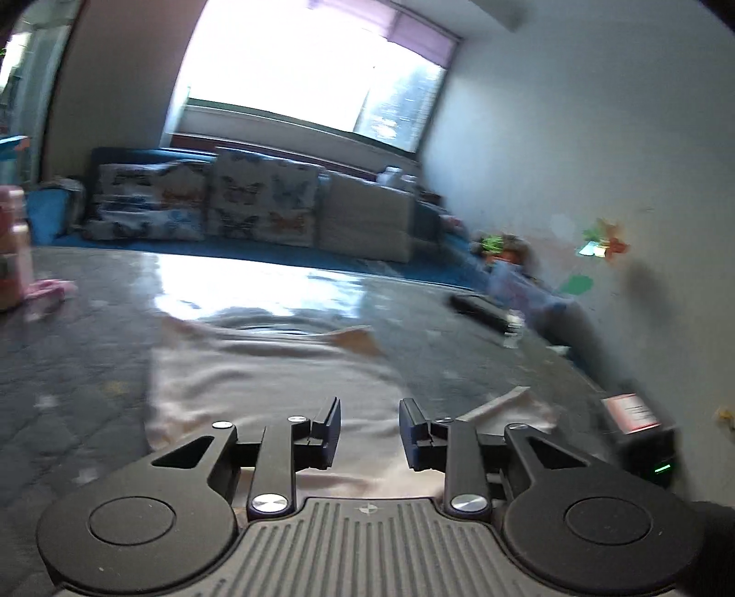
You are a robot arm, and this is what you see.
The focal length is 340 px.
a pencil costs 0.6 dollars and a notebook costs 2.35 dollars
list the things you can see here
gripper, pale garment, table, blue sofa, cushions, window, wall decorations
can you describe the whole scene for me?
a dark gripper with two open fingers is facing a table with a quilted-looking grey cover, and a pale piece of clothing is spread out on it. behind the table there's a blue sofa with cushions, some with butterfly prints, under a bright window. the wall on the right is plain with some colourful decorations on it.
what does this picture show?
a robot gripper in front of a pale garment laid out on a grey covered table, with a sofa and a window behind it.
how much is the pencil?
0.6 dollars
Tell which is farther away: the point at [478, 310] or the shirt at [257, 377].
The point at [478, 310]
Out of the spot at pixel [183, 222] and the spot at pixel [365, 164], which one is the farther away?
The spot at pixel [365, 164]
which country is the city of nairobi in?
kenya
